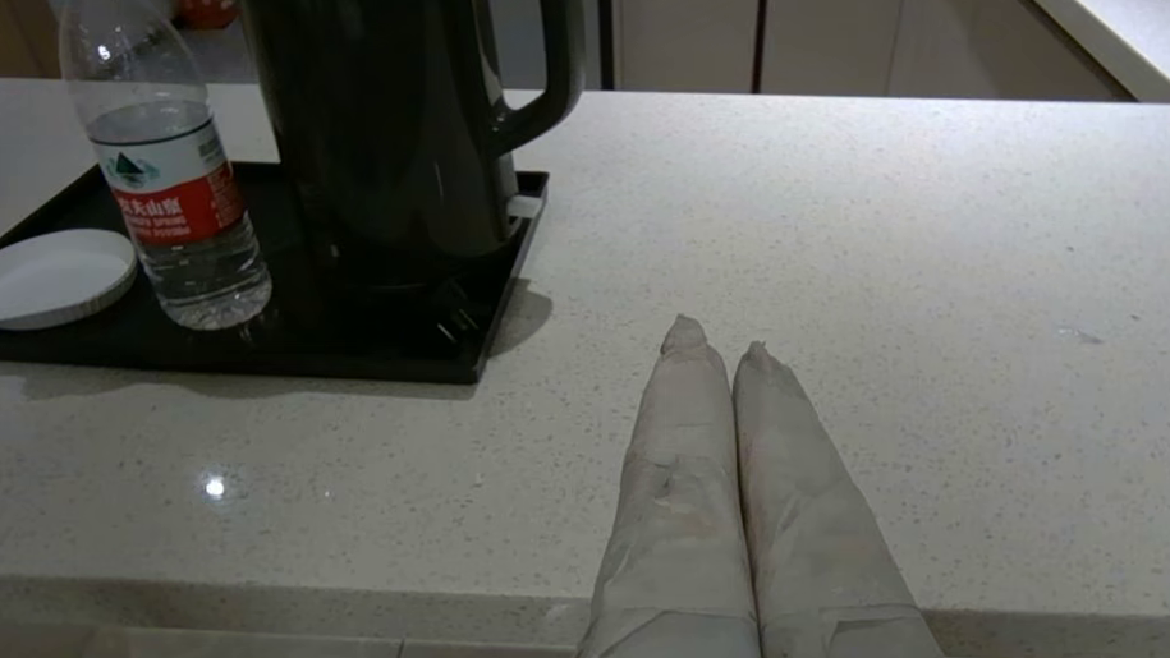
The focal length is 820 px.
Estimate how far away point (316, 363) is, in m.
0.430
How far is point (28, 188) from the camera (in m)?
0.568
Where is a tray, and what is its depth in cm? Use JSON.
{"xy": [413, 340], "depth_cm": 45.8}
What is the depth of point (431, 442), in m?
0.407
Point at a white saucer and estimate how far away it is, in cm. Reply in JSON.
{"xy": [49, 280], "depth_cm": 46.9}
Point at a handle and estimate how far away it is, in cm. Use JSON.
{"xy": [521, 123], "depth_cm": 47.9}
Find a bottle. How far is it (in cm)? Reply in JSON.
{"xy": [128, 65], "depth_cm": 39.9}
